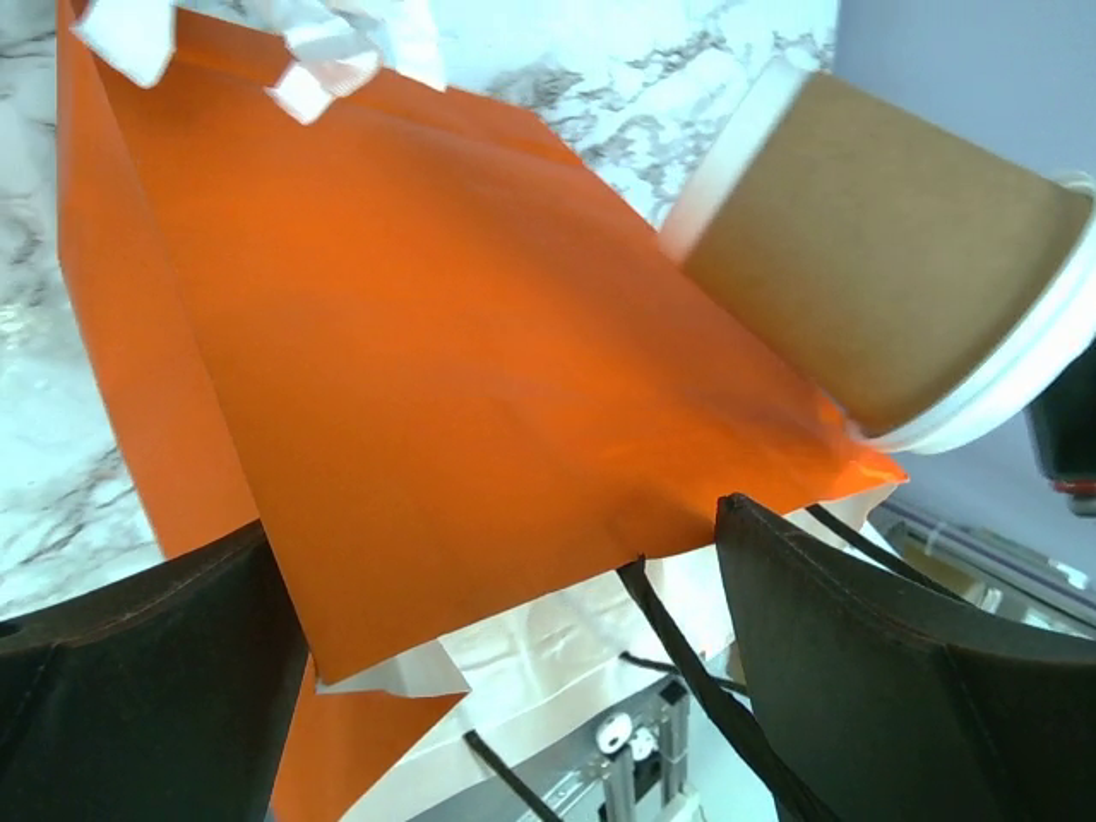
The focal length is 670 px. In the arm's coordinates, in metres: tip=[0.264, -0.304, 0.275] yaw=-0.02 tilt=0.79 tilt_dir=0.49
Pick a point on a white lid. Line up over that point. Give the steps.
White lid: at (1055, 329)
Where the gripper would land: (523, 503)
Offset right in the picture ≈ 0.106 m
Offset up in the picture ≈ 0.032 m
Picture right, in the arm's axes = (cos(yaw), sin(yaw)) = (cos(-0.02), sin(-0.02)) = (1.000, -0.020)
Picture up, in the arm's axes = (-sin(yaw), cos(yaw)) = (0.020, 1.000)
Move = offset right · picture right + offset up · picture up = 0.106 · (1.000, -0.020) + 0.032 · (0.020, 1.000) = (0.107, 0.030) m
New position = tip + move = (0.264, -0.304) + (0.107, 0.030) = (0.371, -0.274) m
Length of the move = √(0.107² + 0.030²) = 0.111 m
Lined up before the move (within 0.02 m)? 0.111 ≥ 0.02, so no
